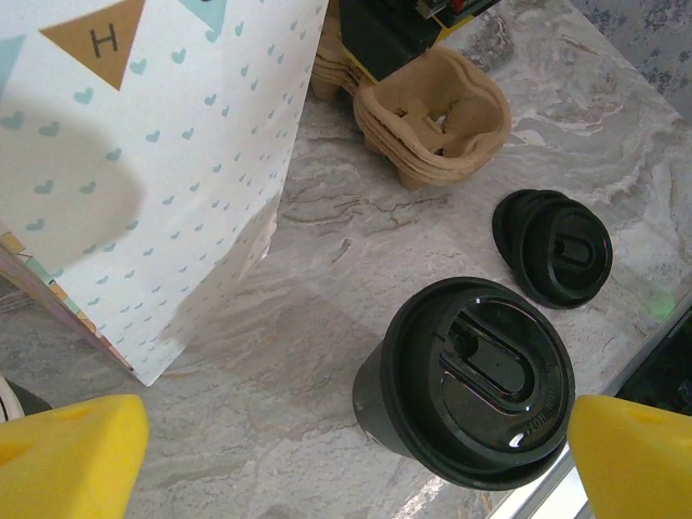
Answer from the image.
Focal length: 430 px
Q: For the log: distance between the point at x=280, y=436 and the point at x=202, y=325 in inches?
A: Approximately 3.2 inches.
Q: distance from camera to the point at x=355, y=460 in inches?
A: It's 10.1 inches away.
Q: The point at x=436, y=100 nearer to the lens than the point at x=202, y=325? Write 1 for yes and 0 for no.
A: 0
